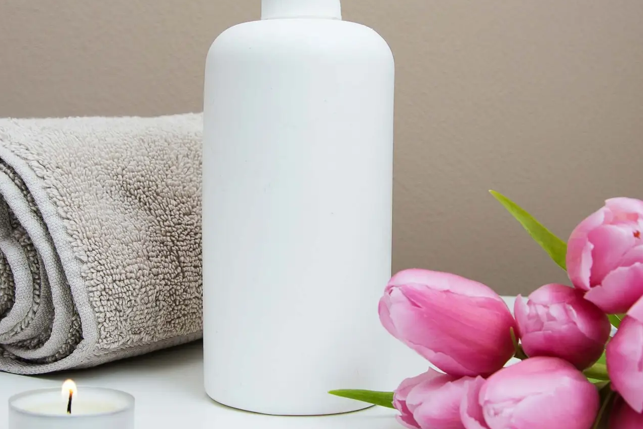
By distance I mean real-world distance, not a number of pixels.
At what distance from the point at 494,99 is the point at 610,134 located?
12 cm

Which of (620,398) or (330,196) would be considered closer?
(620,398)

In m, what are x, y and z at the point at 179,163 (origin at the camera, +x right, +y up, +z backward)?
(-0.09, 0.03, -0.54)

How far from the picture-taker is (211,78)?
16.7 inches

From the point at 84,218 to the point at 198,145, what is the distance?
125 millimetres

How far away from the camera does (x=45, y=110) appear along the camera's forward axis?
0.86 metres

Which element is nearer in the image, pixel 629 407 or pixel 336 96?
pixel 629 407

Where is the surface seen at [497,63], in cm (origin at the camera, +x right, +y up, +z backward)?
(18, 15, -86)

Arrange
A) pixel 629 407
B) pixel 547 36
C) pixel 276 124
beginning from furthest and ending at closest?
pixel 547 36
pixel 276 124
pixel 629 407

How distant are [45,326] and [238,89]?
0.19m

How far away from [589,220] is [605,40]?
571 mm

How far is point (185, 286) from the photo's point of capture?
1.69ft

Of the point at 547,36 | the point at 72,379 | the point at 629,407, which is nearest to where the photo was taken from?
the point at 629,407

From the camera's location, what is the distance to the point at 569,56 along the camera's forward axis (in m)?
0.85

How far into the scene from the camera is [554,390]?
322 mm

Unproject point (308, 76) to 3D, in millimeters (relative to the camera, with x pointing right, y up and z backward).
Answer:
(-7, 67, -402)

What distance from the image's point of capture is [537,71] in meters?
0.85

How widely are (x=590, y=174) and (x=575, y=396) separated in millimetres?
575

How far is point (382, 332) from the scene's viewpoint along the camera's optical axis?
439 millimetres

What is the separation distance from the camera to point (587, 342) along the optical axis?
0.35m

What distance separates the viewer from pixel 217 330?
1.41 feet

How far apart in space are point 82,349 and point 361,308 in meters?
0.16

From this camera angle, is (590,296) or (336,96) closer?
(590,296)
